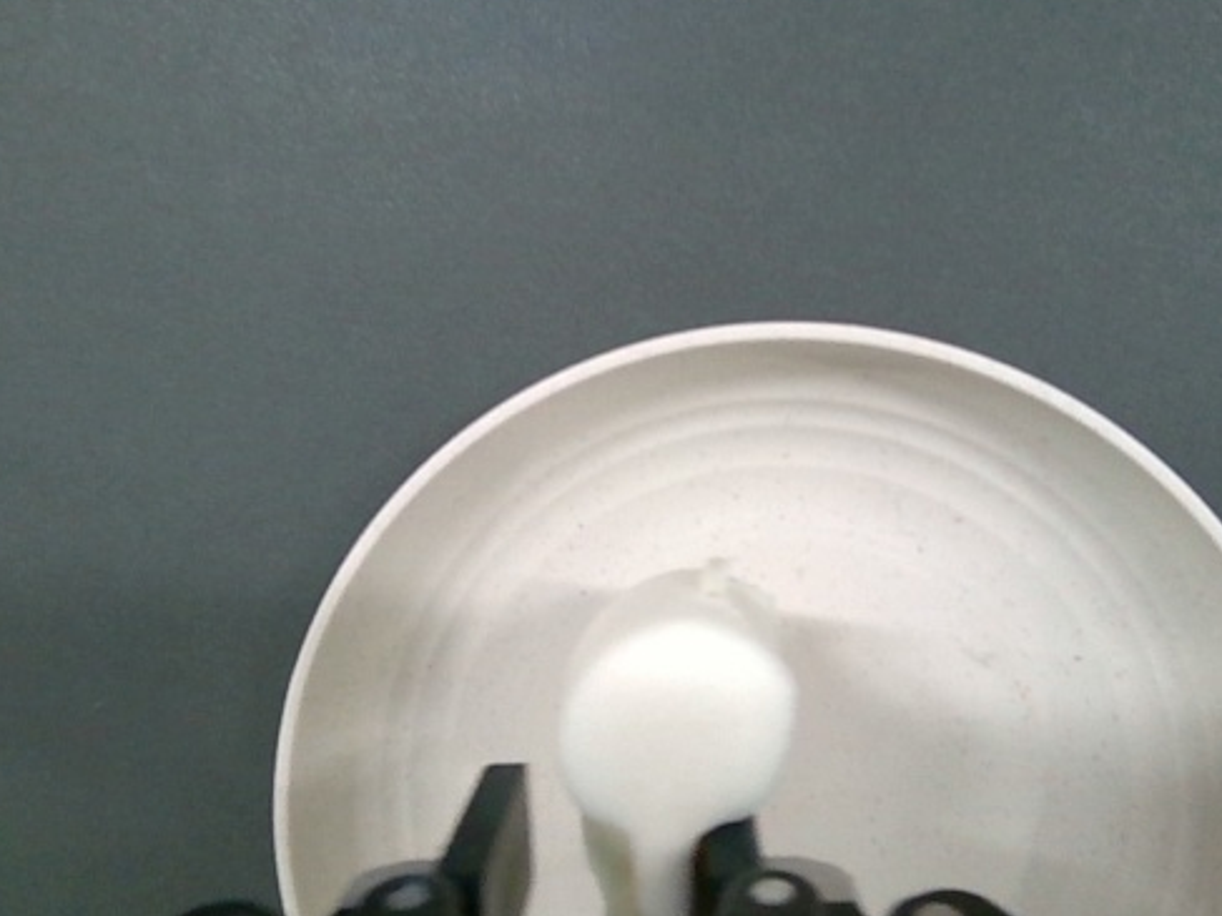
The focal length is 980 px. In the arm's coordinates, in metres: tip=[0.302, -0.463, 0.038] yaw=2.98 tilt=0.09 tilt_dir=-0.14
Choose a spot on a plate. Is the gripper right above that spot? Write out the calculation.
Plate: pixel (1062, 721)
Where the gripper would land: (616, 862)
Error right in the image ≈ 0.084 m
Error up in the image ≈ 0.013 m
Image right, in the arm's axes = (cos(yaw), sin(yaw)) = (cos(2.98), sin(2.98)) = (-0.987, 0.161)
Image up, in the arm's axes = (-sin(yaw), cos(yaw)) = (-0.161, -0.987)
Move = error right · image right + error up · image up = 0.084 · (-0.987, 0.161) + 0.013 · (-0.161, -0.987) = (-0.085, 0.001) m
Target = tip + move = (0.302, -0.463) + (-0.085, 0.001) = (0.217, -0.462) m
Distance to move = √((-0.085)² + 0.001²) = 0.085 m
Lined up (within 0.02 m)? 0.085 ≥ 0.02, so no
